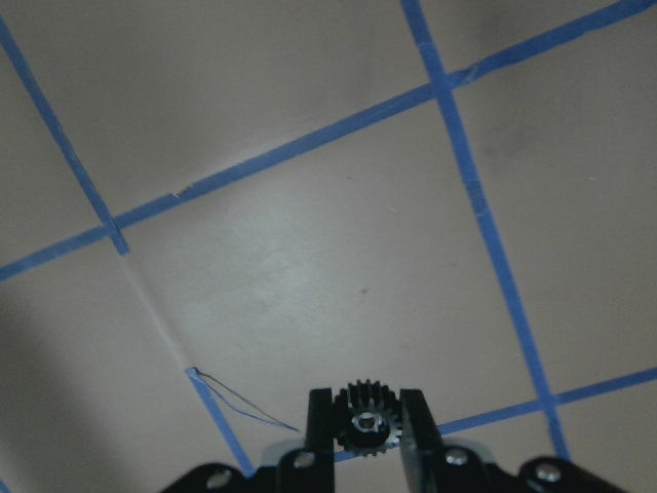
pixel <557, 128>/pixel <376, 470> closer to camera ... Pixel <557, 128>.
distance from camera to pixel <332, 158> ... 31.0 centimeters.
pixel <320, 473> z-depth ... 10.7 centimeters.
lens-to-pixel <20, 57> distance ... 30.7 centimeters.
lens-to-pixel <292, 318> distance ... 35.2 centimeters.
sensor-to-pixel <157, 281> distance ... 35.3 centimeters.
